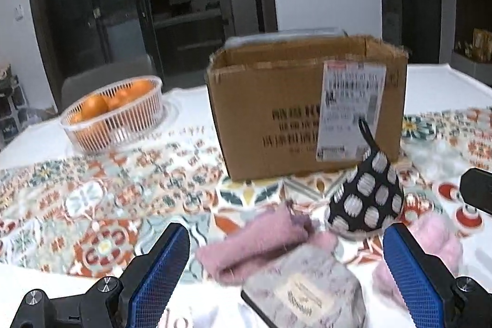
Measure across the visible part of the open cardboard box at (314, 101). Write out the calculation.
Physical span ≈ 22.9 cm
Edge pixels: (211, 112), (405, 92)
Span in the image = sqrt((405 - 211)^2 + (112 - 92)^2) = 195 px
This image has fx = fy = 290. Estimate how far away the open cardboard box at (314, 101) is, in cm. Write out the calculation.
Distance = focal length * physical span / span in the image = 290 * 22.9 / 195 = 34.1 cm
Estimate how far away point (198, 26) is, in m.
3.08
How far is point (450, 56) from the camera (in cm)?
234.2
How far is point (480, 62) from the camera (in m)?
1.93
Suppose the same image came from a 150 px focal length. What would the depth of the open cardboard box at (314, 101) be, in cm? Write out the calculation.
Distance = focal length * physical span / span in the image = 150 * 22.9 / 195 = 17.6 cm
